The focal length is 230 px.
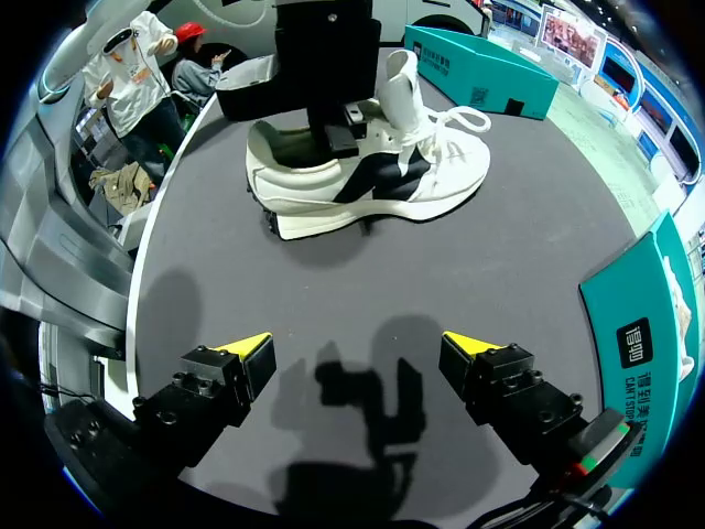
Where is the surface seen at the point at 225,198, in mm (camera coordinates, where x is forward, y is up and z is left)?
(298, 80, 194)

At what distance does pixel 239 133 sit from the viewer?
0.384m

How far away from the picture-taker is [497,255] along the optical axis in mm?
234

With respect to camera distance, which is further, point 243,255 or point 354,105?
point 243,255

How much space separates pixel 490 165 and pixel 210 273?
0.421 m

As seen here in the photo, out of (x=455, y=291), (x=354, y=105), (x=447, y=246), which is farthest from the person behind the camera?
(x=447, y=246)

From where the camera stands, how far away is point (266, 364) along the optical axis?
0.331ft

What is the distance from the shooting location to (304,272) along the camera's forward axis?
0.777 ft

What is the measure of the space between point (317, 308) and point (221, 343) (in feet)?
0.372

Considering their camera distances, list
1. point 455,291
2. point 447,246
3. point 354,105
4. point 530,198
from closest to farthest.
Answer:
point 354,105 < point 455,291 < point 447,246 < point 530,198

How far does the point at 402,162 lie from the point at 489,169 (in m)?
0.187

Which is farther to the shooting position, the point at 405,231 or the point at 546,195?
the point at 546,195

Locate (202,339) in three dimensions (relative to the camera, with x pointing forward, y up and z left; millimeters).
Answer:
(204, -96, 172)

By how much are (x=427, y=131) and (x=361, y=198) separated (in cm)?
9.6

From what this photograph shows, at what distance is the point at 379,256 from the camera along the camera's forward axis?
0.792 ft

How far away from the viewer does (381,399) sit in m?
0.176

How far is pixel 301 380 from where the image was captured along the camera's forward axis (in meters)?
0.186

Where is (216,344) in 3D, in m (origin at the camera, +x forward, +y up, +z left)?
(0.202, -0.097, 0.150)

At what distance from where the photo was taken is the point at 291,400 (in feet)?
0.581

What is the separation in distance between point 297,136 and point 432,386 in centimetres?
27.4

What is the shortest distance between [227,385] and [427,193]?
24.4cm

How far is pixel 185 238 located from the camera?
0.270 m

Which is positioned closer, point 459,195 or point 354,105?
point 354,105
